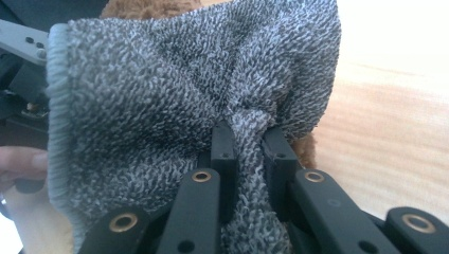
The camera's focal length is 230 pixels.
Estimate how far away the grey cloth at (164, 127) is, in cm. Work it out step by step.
Physical size: about 11.0 cm
Opposite edges: (49, 127), (313, 127)
Apparent size = 313 - 49 = 264 px
Depth = focal length * physical size / apparent size = 230 * 11.0 / 264 = 9.6 cm
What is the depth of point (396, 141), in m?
0.165
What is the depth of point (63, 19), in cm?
97.2
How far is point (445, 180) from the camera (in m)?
0.139
